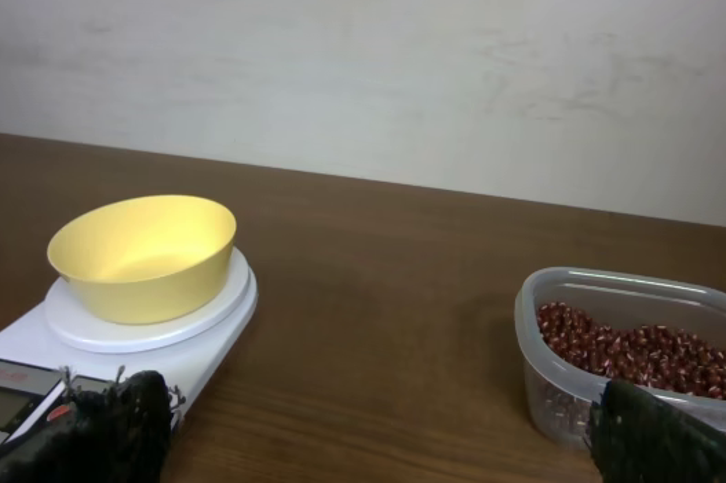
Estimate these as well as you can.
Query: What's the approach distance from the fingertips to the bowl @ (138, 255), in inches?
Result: 10 inches
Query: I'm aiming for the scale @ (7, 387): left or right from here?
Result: left
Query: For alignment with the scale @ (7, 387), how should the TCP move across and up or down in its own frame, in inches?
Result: left by 9 inches, down by 5 inches
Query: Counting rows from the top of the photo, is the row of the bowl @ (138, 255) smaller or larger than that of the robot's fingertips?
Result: smaller
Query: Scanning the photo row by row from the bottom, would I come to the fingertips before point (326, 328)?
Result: yes
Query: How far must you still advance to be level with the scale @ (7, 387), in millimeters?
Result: 134 millimeters
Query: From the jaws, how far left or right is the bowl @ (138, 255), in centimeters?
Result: left by 20 centimeters
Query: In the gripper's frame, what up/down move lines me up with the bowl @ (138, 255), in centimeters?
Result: down by 9 centimeters
